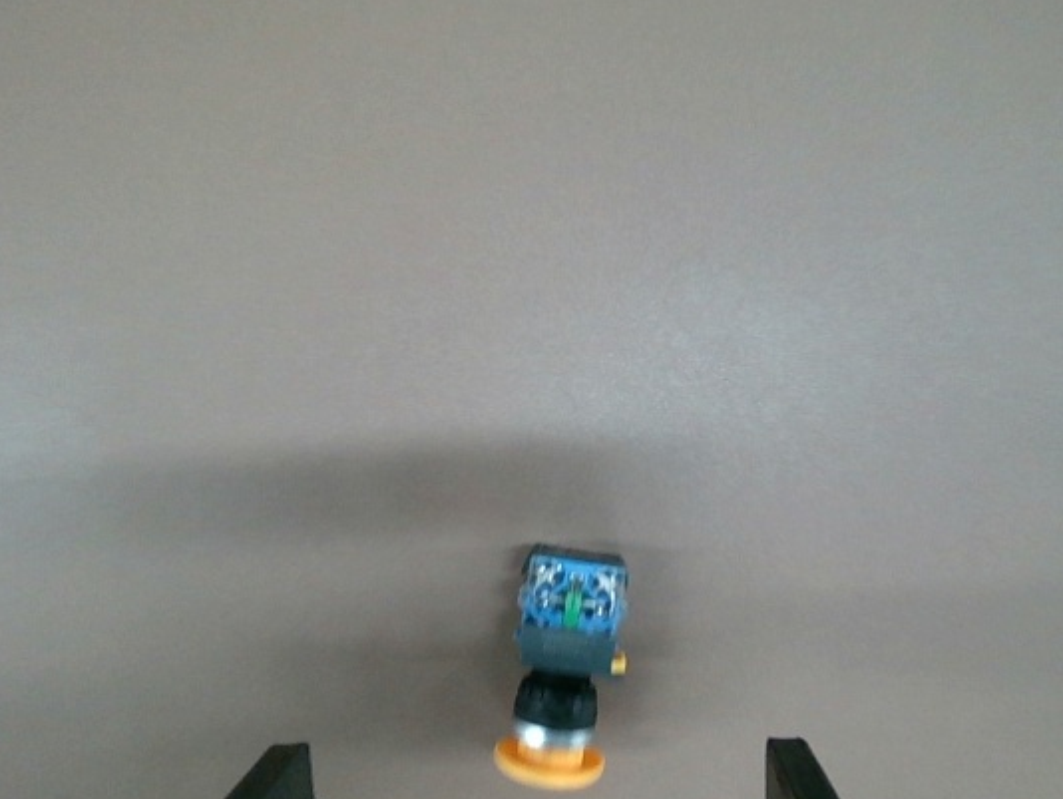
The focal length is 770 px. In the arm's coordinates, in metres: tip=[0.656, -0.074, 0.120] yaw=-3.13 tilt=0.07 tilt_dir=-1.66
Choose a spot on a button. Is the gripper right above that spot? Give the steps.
Button: at (566, 660)
Spot straight below the gripper: (553, 641)
Offset right in the image ≈ 0.004 m
Offset up in the image ≈ -0.006 m
Image right, in the arm's axes = (cos(yaw), sin(yaw)) = (cos(-3.13), sin(-3.13)) = (-1.000, -0.012)
Image up, in the arm's axes = (-sin(yaw), cos(yaw)) = (0.012, -1.000)
Move = offset right * image right + offset up * image up = 0.004 * (-1.000, -0.012) + (-0.006) * (0.012, -1.000) = (-0.004, 0.006) m
Target = tip + move = (0.656, -0.074) + (-0.004, 0.006) = (0.652, -0.068) m
Distance to move = sqrt((-0.004)^2 + 0.006^2) = 0.007 m
Lined up (within 0.02 m)? 0.007 < 0.02, so yes
